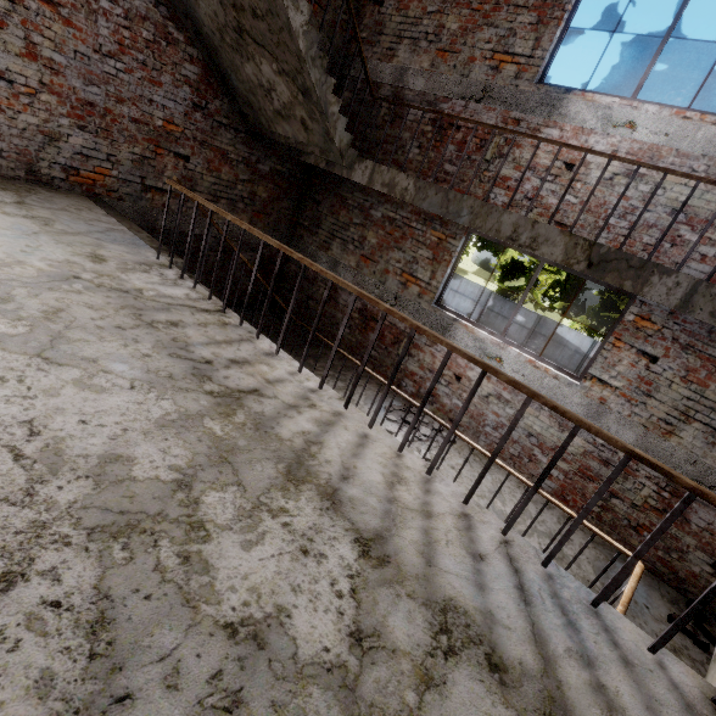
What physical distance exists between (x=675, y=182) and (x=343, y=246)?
519 cm

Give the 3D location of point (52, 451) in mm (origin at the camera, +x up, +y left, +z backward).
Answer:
(-392, 1287, -1672)

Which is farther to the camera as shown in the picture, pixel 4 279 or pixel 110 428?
pixel 4 279

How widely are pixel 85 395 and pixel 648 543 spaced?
284 centimetres

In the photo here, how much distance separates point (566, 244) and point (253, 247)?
5.94 m

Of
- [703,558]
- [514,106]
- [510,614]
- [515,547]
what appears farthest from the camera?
[514,106]

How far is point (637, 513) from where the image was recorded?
5.31 meters

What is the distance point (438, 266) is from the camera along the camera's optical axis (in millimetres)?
6620

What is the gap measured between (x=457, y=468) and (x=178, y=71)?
700cm

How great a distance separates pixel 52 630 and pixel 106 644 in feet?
0.51

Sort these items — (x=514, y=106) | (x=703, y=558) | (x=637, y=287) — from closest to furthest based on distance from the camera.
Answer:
(x=637, y=287) < (x=703, y=558) < (x=514, y=106)

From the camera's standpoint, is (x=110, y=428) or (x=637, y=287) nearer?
(x=110, y=428)

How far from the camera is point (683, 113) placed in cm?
456

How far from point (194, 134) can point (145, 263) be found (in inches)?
130

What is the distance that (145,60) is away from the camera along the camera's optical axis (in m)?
5.13

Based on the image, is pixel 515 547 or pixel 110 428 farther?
pixel 515 547

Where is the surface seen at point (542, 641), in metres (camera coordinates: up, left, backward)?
(-1.23, -0.80, -1.71)

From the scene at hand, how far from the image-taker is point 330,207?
7.86 m

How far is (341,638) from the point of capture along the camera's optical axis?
142 centimetres

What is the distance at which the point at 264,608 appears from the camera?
1417mm

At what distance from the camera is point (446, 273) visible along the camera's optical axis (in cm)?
657

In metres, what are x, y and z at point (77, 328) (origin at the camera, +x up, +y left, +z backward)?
(0.19, 1.80, -2.52)

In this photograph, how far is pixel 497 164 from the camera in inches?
231
